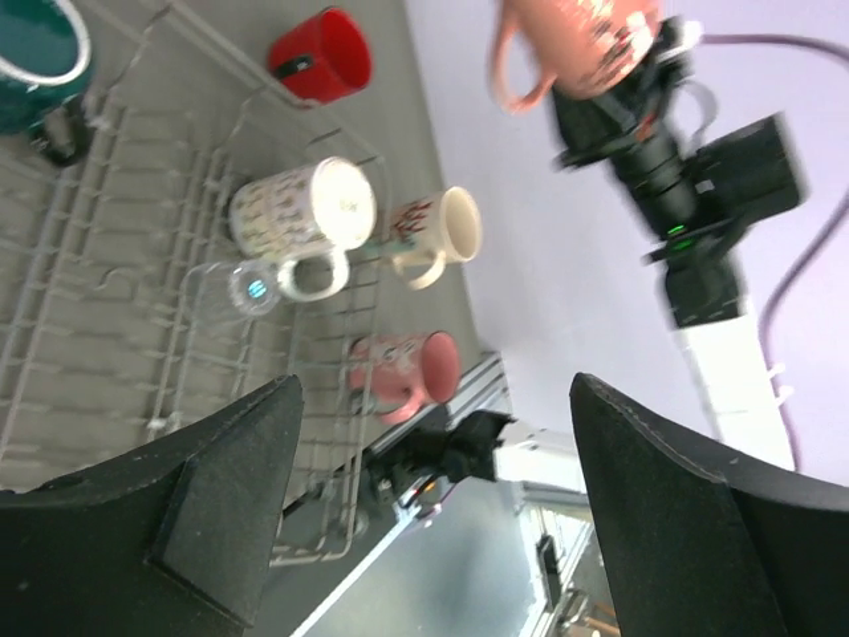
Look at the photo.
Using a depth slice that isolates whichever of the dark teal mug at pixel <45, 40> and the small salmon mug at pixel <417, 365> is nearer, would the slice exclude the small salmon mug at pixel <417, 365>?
Yes
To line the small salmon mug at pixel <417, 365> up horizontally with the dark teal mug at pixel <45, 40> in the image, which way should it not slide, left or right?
Right
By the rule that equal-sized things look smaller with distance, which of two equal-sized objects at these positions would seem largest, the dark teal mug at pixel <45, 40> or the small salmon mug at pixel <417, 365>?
The dark teal mug
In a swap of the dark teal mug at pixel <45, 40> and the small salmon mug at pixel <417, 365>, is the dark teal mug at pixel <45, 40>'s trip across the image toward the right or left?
Right
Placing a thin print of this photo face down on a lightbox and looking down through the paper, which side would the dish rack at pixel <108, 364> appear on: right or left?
Right
